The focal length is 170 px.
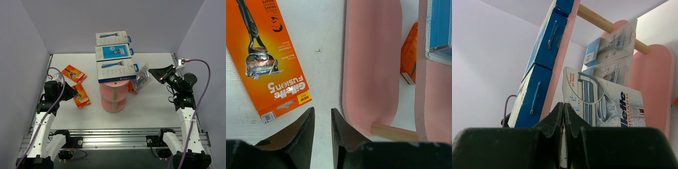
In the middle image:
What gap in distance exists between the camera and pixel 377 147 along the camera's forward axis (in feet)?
0.107

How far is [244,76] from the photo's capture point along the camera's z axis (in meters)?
0.250

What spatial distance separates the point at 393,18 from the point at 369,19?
0.296 ft

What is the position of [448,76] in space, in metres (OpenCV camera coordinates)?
(0.167, -0.013, 0.264)

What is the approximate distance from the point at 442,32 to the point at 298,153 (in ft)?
0.752

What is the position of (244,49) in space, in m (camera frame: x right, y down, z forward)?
(-0.145, -0.055, 0.251)

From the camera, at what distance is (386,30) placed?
43.5cm

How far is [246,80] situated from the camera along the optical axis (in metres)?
0.251

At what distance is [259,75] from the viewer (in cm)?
26.2

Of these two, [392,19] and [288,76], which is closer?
[288,76]

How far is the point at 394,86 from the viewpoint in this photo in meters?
0.455

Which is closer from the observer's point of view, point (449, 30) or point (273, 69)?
point (449, 30)

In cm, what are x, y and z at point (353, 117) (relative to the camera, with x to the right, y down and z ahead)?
(3.1, 7.4, 37.1)

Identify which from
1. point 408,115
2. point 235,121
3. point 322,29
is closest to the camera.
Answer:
point 235,121

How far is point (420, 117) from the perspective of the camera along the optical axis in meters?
0.230

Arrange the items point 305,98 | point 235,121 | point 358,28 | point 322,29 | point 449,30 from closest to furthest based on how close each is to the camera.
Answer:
1. point 449,30
2. point 235,121
3. point 305,98
4. point 322,29
5. point 358,28

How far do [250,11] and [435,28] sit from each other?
0.877 feet

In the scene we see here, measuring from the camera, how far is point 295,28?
324 millimetres

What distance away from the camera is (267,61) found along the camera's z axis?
10.61 inches

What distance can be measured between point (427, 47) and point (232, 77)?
0.954 ft

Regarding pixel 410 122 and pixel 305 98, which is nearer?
pixel 305 98

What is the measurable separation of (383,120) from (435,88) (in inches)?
8.07

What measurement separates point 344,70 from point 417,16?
35.7cm
